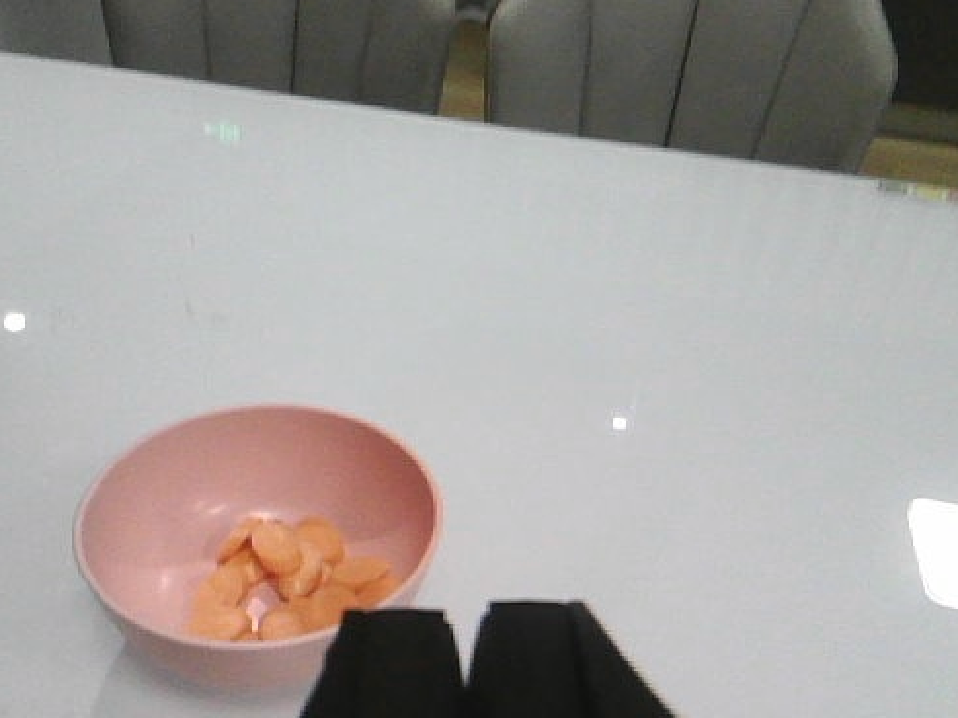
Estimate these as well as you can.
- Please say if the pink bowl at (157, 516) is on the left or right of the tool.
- Left.
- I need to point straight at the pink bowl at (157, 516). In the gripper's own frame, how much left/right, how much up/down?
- 12.1 centimetres to the left and 10.5 centimetres down.
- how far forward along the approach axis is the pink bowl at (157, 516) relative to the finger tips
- Approximately 25.4 centimetres.
